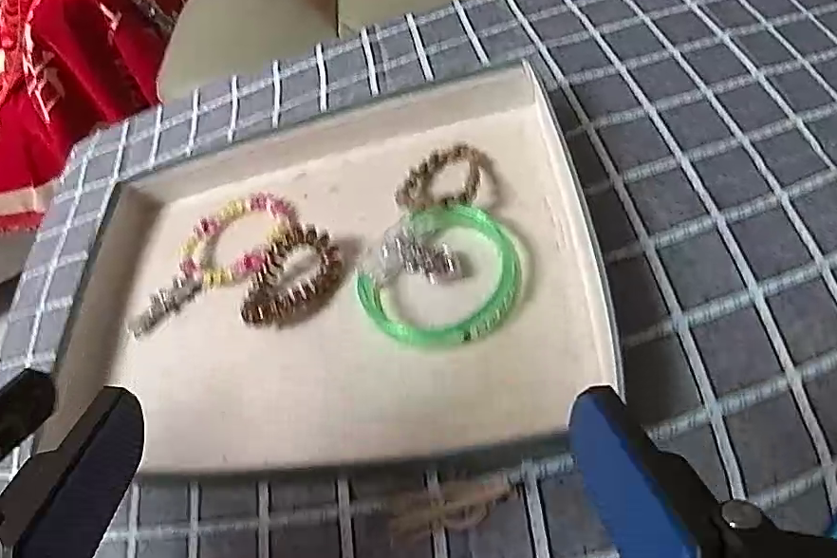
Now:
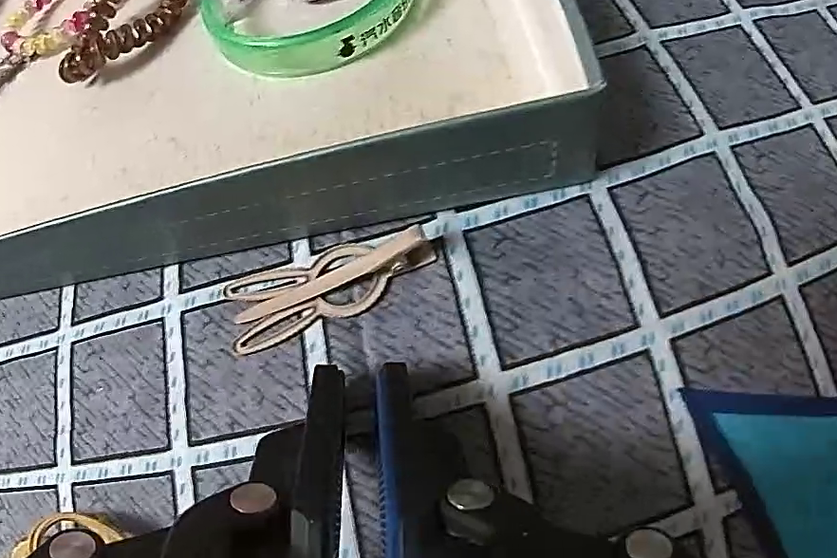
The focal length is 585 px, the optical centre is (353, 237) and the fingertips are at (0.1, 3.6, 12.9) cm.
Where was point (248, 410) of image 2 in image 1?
out of view
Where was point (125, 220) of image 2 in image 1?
[321, 470]
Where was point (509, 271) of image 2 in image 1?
[561, 506]
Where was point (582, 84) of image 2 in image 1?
[616, 388]
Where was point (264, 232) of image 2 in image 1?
[409, 470]
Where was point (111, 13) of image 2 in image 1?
[279, 268]
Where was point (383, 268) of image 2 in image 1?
[485, 502]
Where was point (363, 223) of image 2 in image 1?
[474, 467]
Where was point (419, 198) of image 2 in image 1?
[511, 455]
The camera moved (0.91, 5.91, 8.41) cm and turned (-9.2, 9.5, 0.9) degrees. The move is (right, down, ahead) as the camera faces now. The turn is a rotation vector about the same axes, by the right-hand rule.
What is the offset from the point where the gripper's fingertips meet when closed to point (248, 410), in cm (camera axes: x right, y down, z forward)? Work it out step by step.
In image 1: out of view, so can't triangulate
Depth by eye: about 13.6 cm
Right of the camera: about -2.5 cm
Down from the camera: about 4.2 cm
From the fingertips = (right, down, depth) - fingertips = (-2.5, 4.2, 13.6) - (0.1, 3.6, 12.9) = (-2.6, 0.6, 0.7) cm
Is that point where the fingertips would close? maybe
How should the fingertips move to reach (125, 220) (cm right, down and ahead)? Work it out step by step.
In image 1: (321, 470)
Lens distortion: too large to triangulate
Depth by eye: about 13.6 cm
Right of the camera: about -5.6 cm
Down from the camera: about -0.4 cm
From the fingertips = (right, down, depth) - fingertips = (-5.6, -0.4, 13.6) - (0.1, 3.6, 12.9) = (-5.7, -4.0, 0.7) cm
Is that point where the fingertips would close? no
